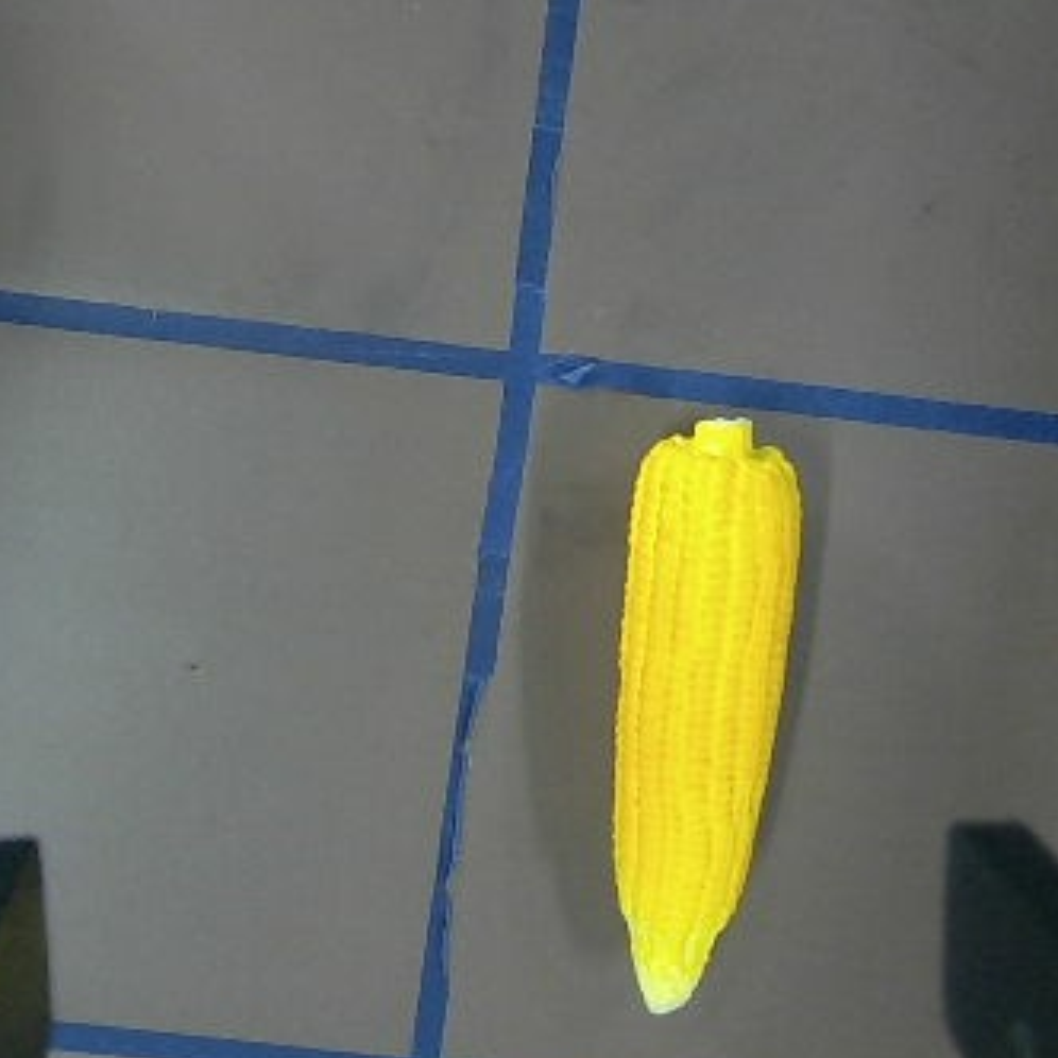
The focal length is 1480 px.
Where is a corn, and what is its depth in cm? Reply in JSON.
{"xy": [712, 715], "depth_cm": 43.7}
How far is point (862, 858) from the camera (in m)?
0.49
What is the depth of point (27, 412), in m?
0.47
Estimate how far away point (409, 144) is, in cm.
46.5
